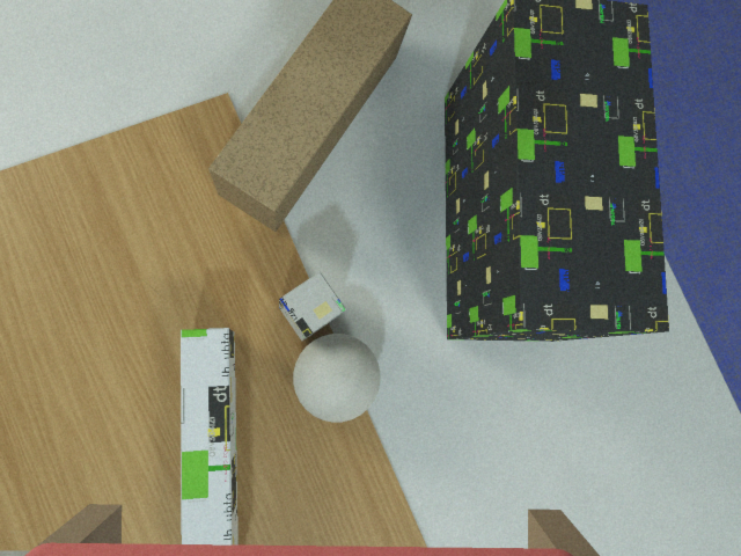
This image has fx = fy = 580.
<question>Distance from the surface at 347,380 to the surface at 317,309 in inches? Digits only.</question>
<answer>1.8</answer>
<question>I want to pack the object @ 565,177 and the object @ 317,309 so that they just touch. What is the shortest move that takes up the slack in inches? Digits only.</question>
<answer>3.2</answer>
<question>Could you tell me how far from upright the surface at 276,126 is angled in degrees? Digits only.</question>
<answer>90</answer>
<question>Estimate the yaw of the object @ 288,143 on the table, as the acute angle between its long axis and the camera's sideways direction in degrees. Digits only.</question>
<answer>58</answer>
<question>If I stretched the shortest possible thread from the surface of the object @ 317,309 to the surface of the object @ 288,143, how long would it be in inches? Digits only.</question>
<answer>1.8</answer>
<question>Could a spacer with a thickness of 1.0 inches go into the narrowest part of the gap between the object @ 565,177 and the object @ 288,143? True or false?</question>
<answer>true</answer>
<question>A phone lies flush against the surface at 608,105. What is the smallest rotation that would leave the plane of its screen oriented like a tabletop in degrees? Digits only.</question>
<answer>0</answer>
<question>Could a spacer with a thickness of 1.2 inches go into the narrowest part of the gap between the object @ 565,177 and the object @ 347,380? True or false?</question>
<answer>true</answer>
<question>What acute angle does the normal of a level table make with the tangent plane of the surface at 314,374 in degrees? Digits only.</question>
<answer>54</answer>
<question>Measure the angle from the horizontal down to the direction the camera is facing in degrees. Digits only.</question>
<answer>78</answer>
